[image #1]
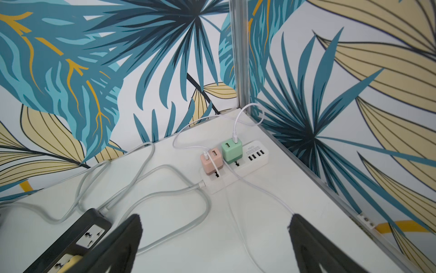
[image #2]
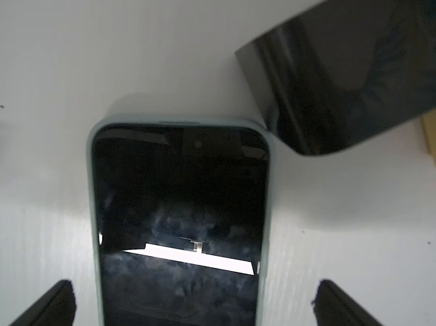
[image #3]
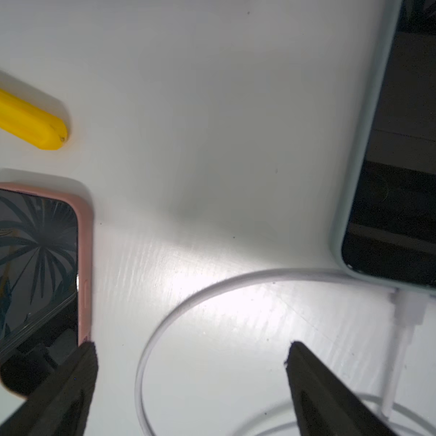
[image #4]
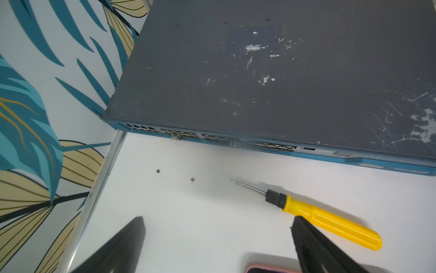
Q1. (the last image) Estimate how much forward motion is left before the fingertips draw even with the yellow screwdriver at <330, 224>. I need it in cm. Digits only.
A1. 4

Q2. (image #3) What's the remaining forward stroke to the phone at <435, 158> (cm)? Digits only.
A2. 3

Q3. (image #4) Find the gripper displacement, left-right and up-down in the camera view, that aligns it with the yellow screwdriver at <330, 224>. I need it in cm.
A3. 12 right and 6 down

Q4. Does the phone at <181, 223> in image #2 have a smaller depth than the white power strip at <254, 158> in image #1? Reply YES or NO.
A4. YES

